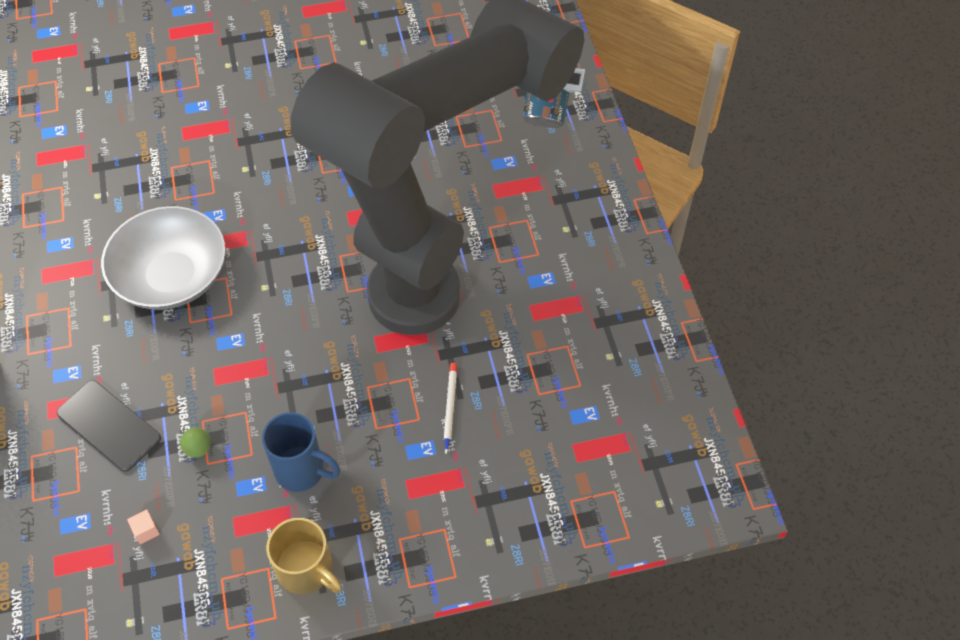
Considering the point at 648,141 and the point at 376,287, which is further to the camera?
the point at 648,141

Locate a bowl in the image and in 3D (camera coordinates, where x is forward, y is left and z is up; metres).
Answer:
(163,257), at (1.834, 0.500, 0.099)

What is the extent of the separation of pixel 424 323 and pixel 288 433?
0.266 m

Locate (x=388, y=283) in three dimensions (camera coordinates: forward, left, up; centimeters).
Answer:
(172.3, 13.6, 5.4)

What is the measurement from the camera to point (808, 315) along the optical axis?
2.860 metres

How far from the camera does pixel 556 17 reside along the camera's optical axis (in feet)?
5.056

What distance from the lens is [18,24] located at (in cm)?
211.5

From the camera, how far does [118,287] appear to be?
5.828 feet

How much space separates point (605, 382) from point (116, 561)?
73.2cm

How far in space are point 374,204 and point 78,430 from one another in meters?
0.570

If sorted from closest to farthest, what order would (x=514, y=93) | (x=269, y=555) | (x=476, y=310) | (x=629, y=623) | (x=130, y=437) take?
(x=269, y=555)
(x=130, y=437)
(x=476, y=310)
(x=514, y=93)
(x=629, y=623)

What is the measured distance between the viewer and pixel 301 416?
1.571 meters

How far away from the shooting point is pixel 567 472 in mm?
1640

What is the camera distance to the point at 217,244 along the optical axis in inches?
71.53

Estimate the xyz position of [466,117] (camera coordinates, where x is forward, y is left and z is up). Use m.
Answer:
(1.993, 0.023, 0.348)

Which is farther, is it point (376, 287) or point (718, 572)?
point (718, 572)

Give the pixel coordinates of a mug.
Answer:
(290, 443)

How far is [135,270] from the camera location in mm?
1818

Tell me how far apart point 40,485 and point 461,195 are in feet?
2.561
